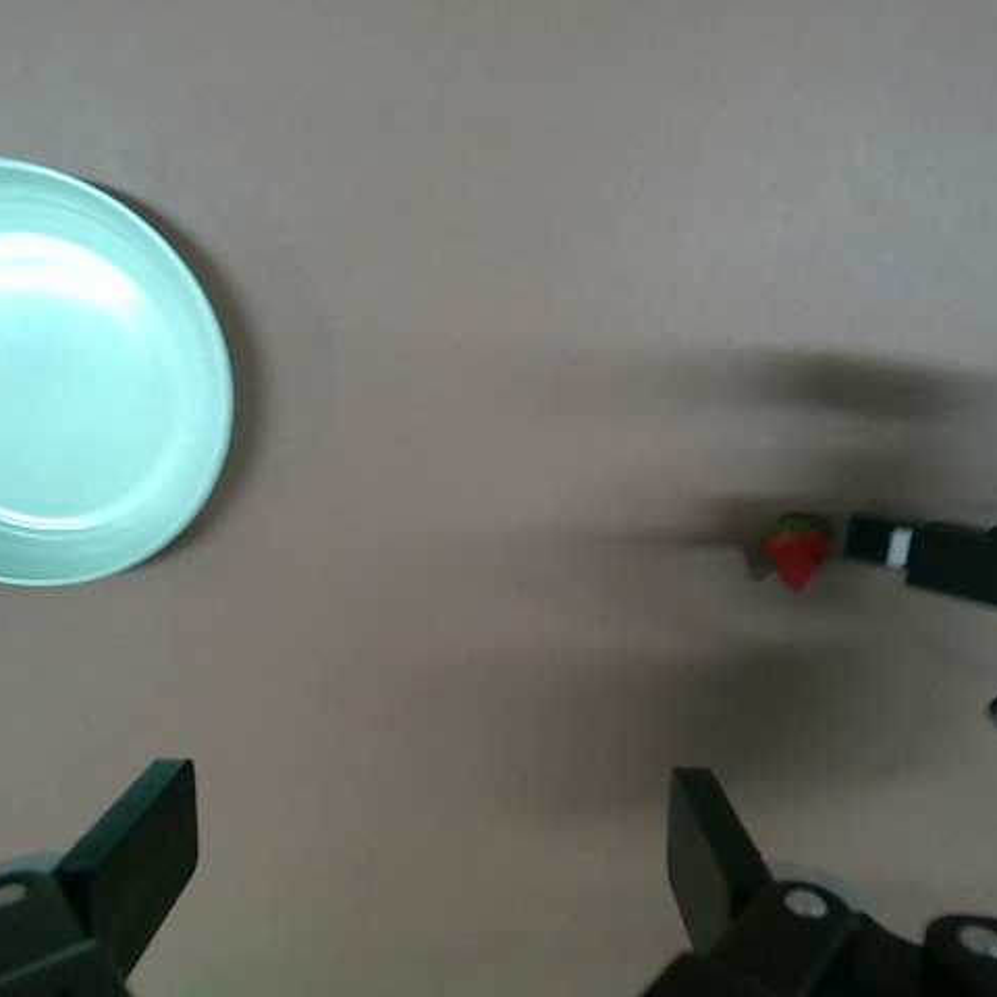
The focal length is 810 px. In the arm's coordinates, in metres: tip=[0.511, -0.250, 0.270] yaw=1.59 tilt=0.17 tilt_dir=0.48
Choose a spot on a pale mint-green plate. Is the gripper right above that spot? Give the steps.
Pale mint-green plate: at (23, 383)
Where the gripper would land: (425, 505)
Gap right in the image ≈ -0.195 m
Gap up in the image ≈ 0.071 m
Image right, in the arm's axes = (cos(yaw), sin(yaw)) = (cos(1.59), sin(1.59)) = (-0.019, 1.000)
Image up, in the arm's axes = (-sin(yaw), cos(yaw)) = (-1.000, -0.019)
Move = gap right * image right + gap up * image up = -0.195 * (-0.019, 1.000) + 0.071 * (-1.000, -0.019) = (-0.067, -0.196) m
Target = tip + move = (0.511, -0.250) + (-0.067, -0.196) = (0.444, -0.446) m
Distance to move = sqrt((-0.067)^2 + (-0.196)^2) = 0.207 m
Lined up (within 0.02 m)? 0.207 >= 0.02, so no
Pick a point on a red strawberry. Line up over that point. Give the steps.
Red strawberry: at (798, 539)
Where the gripper would land: (425, 505)
Gap right in the image ≈ 0.193 m
Gap up in the image ≈ -0.020 m
Image right, in the arm's axes = (cos(yaw), sin(yaw)) = (cos(1.59), sin(1.59)) = (-0.019, 1.000)
Image up, in the arm's axes = (-sin(yaw), cos(yaw)) = (-1.000, -0.019)
Move = gap right * image right + gap up * image up = 0.193 * (-0.019, 1.000) + (-0.020) * (-1.000, -0.019) = (0.016, 0.193) m
Target = tip + move = (0.511, -0.250) + (0.016, 0.193) = (0.527, -0.057) m
Distance to move = sqrt(0.016^2 + 0.193^2) = 0.194 m
Lined up to begin with (within 0.02 m)? 0.194 >= 0.02, so no
